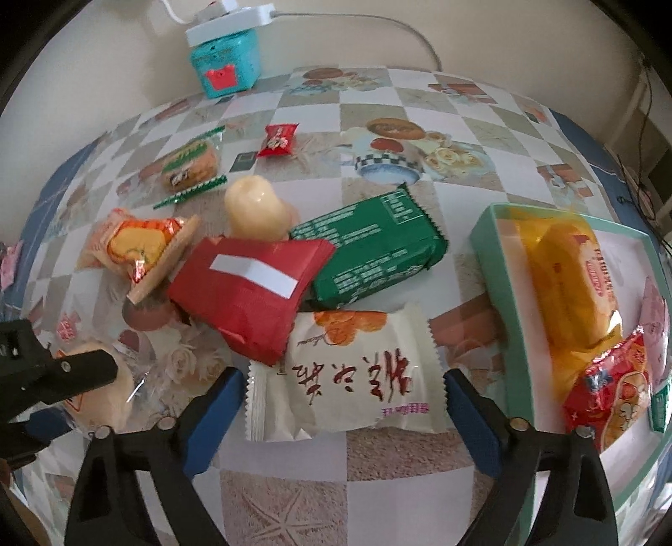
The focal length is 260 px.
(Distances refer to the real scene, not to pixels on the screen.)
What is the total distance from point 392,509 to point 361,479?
0.081 ft

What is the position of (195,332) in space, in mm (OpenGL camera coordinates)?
(-83, -20, -130)

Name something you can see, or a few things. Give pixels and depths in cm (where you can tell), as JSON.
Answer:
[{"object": "yellow-wrapped cake", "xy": [567, 277]}, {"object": "pale jelly cup", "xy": [256, 210], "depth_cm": 12.4}, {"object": "mint-green tray", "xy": [492, 252], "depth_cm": 12.2}, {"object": "green packet", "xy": [374, 252], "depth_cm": 11.8}, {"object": "red packet", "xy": [609, 399]}, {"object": "teal box", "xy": [223, 67]}]

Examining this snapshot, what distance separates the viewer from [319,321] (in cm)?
11.1

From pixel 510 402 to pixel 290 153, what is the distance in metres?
0.216

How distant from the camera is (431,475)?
10.0 cm

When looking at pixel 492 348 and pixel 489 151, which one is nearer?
pixel 492 348

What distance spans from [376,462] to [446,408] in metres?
0.043

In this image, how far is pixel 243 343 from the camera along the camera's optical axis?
0.313ft

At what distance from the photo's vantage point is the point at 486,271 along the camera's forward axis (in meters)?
0.132

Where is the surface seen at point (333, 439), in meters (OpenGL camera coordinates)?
(-0.003, -0.068, -0.110)

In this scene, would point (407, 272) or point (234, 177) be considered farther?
point (234, 177)

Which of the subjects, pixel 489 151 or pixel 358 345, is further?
pixel 489 151

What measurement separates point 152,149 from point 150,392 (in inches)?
10.68

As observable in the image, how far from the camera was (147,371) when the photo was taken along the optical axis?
120mm

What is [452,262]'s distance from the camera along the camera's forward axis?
5.64 inches

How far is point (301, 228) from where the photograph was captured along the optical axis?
0.122 m

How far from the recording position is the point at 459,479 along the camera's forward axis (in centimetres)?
9.8
